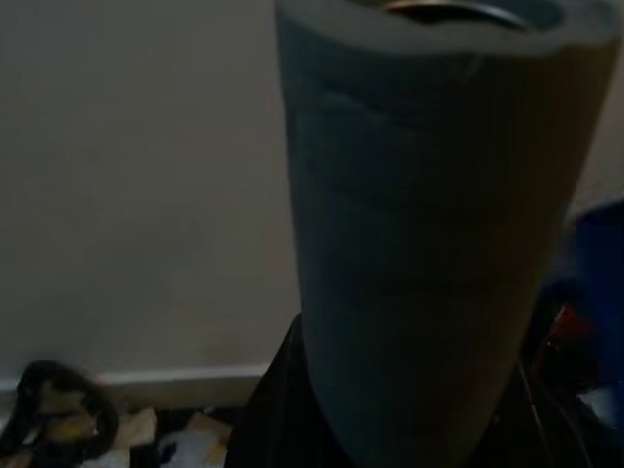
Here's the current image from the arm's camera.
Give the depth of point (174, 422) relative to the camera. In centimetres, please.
Estimated at 81.7 centimetres.
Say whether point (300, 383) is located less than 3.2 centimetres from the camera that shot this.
no
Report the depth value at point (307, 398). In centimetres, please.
About 6.7 centimetres from the camera.
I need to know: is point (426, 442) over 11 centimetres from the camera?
no
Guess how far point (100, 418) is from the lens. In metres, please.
I'd say 0.776 metres.
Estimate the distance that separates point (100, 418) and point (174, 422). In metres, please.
Roughly 0.101 metres in a straight line.
